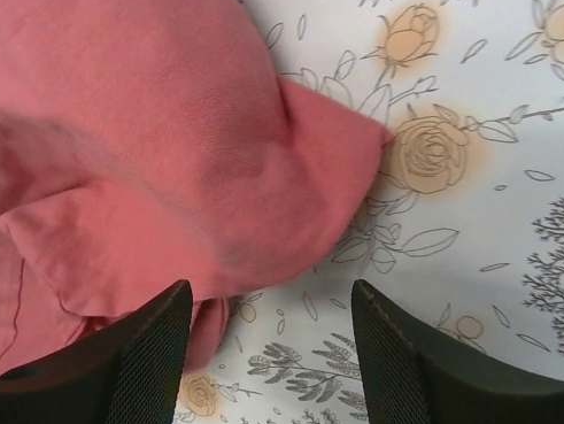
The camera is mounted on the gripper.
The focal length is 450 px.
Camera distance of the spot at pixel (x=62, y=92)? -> The camera's distance to the spot at pixel (x=62, y=92) comes out to 5.8 inches.
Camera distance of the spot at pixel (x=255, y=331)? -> The camera's distance to the spot at pixel (x=255, y=331) comes out to 8.2 inches.
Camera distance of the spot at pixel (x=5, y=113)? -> The camera's distance to the spot at pixel (x=5, y=113) comes out to 6.7 inches.
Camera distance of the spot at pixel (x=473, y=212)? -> The camera's distance to the spot at pixel (x=473, y=212) comes out to 5.8 inches.
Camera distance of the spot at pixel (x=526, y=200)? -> The camera's distance to the spot at pixel (x=526, y=200) comes out to 5.5 inches.
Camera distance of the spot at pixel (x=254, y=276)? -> The camera's distance to the spot at pixel (x=254, y=276) comes out to 6.1 inches.
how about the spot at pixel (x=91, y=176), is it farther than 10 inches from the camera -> No.
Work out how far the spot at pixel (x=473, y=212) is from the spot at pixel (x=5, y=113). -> The actual distance between the spot at pixel (x=473, y=212) and the spot at pixel (x=5, y=113) is close to 6.9 inches.
